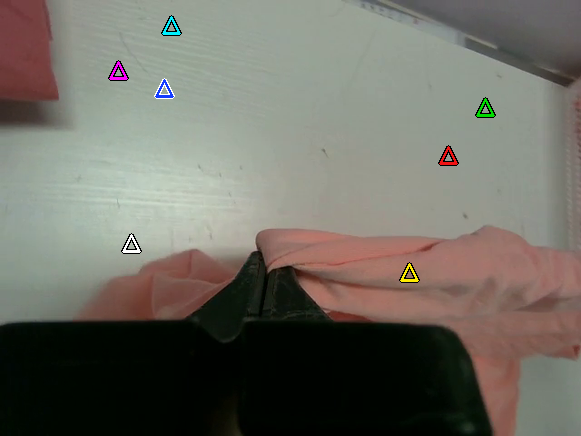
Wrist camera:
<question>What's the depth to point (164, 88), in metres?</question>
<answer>In this image, the depth of point (164, 88) is roughly 0.297 m.</answer>
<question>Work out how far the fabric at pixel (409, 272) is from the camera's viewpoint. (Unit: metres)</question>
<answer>In camera coordinates, the fabric at pixel (409, 272) has a depth of 0.165 m.</answer>
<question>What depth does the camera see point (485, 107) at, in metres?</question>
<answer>The camera is separated from point (485, 107) by 0.462 m.</answer>
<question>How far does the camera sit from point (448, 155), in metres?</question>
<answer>In this image, the depth of point (448, 155) is roughly 0.429 m.</answer>
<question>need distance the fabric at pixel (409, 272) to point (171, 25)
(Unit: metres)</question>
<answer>Going straight from the fabric at pixel (409, 272) to point (171, 25) covers 0.282 m.</answer>
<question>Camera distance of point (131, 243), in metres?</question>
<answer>The distance from the camera to point (131, 243) is 0.280 m.</answer>
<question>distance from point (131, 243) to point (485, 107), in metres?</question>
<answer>The actual distance between point (131, 243) and point (485, 107) is close to 0.457 m.</answer>
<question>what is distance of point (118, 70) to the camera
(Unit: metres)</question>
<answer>From where the picture was taken, point (118, 70) is about 0.283 m away.</answer>
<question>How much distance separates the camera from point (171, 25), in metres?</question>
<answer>From the lens, point (171, 25) is about 0.303 m away.</answer>
